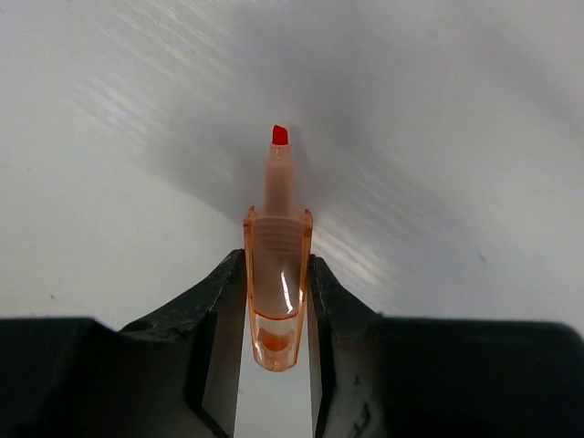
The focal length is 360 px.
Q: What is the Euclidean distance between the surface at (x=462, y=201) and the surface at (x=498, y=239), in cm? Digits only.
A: 3
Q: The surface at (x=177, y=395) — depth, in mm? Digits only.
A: 61
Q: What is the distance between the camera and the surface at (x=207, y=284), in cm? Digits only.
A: 11
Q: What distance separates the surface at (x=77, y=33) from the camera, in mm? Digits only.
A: 125
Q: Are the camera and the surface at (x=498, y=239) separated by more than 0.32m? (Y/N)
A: N.
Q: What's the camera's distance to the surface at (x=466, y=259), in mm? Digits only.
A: 174
